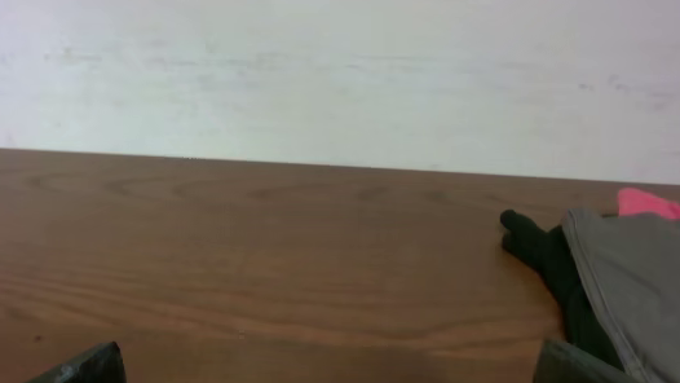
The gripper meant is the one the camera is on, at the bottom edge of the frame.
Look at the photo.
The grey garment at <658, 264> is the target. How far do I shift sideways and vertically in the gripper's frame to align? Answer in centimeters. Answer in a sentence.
The gripper should go 27.0 cm to the right and 10.1 cm down.

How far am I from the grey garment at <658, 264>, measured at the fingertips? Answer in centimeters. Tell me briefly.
Looks like 36.6 cm.

